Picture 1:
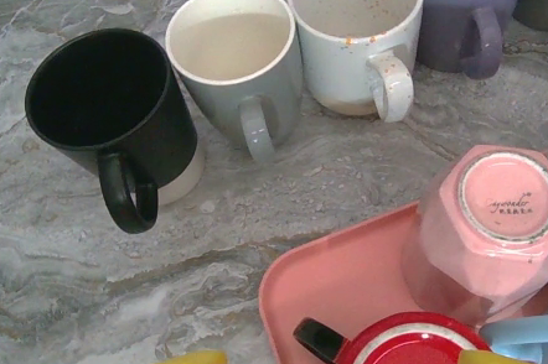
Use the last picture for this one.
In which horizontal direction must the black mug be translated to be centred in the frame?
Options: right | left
right

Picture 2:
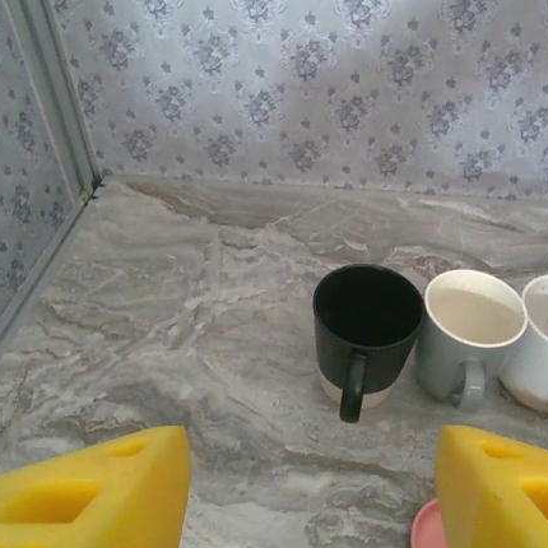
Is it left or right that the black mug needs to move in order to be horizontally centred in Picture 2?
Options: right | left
left

